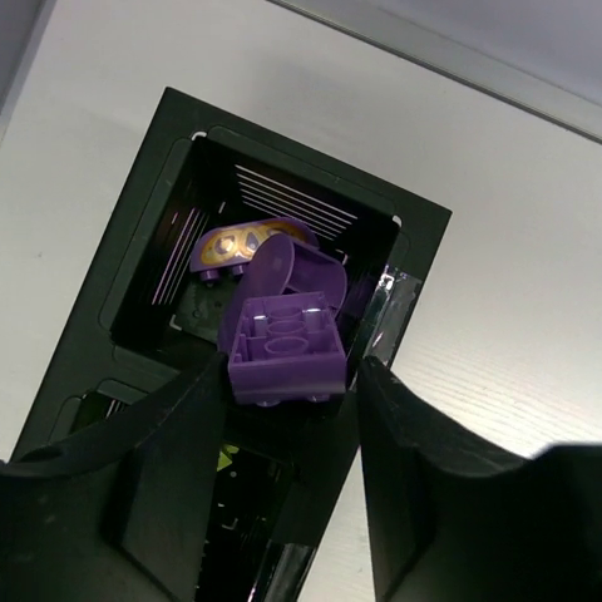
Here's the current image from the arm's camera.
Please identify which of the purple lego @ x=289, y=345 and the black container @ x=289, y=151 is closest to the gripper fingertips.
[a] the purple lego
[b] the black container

a

